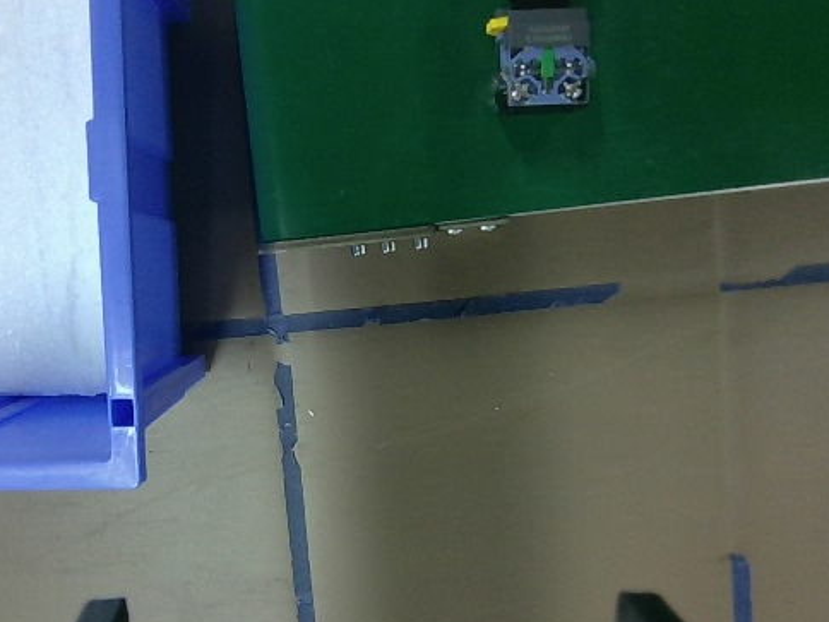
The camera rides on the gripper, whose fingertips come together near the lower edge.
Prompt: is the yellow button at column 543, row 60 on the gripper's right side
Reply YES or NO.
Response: YES

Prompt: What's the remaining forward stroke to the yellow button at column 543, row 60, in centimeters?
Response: About 19.3 cm.

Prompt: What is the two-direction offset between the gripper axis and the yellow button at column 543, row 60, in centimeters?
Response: 8.7 cm right / 15.0 cm up.

